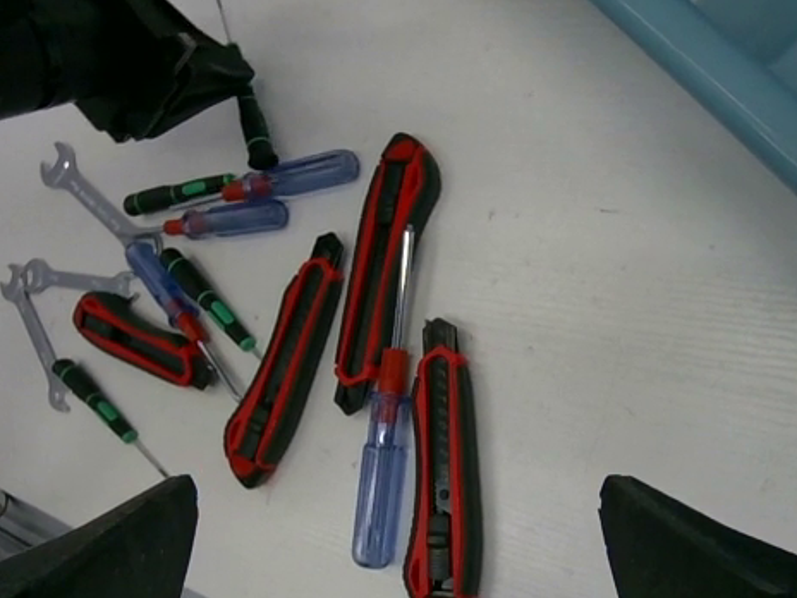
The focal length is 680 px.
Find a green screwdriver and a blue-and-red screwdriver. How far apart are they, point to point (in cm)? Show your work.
Green screwdriver: pixel (79, 382), depth ≈ 50.5 cm
Blue-and-red screwdriver: pixel (385, 449), depth ≈ 36.2 cm
Offset across the image ≈ 23.6 cm
Depth offset = 50.5 - 36.2 = 14.3 cm
Distance = √(offset across the image² + depth offset²) = √(23.6² + 14.3²) = 27.6 cm
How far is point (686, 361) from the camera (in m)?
0.301
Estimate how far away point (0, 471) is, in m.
0.568
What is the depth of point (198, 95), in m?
0.401
